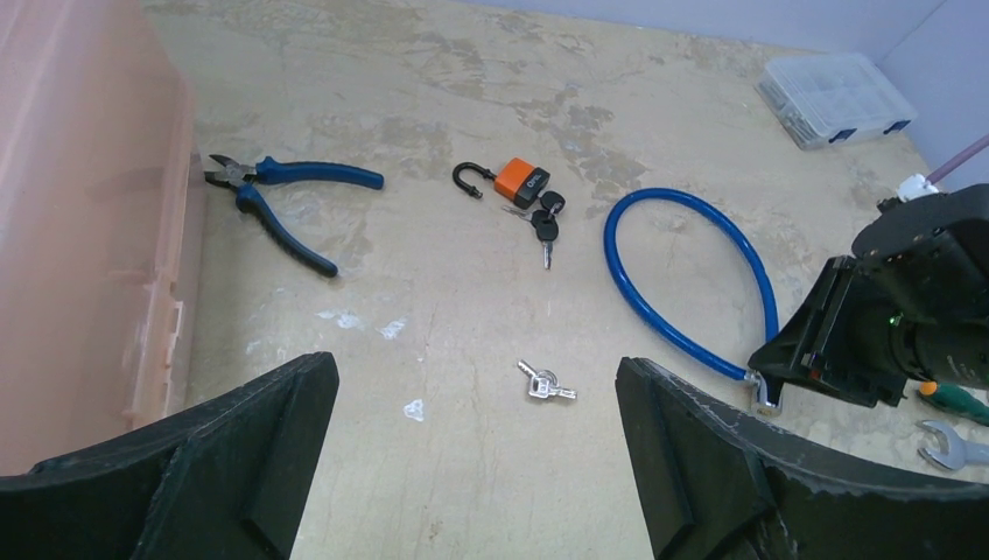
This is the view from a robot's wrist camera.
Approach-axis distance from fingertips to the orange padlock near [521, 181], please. around 12.8 in
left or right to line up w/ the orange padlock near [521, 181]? right
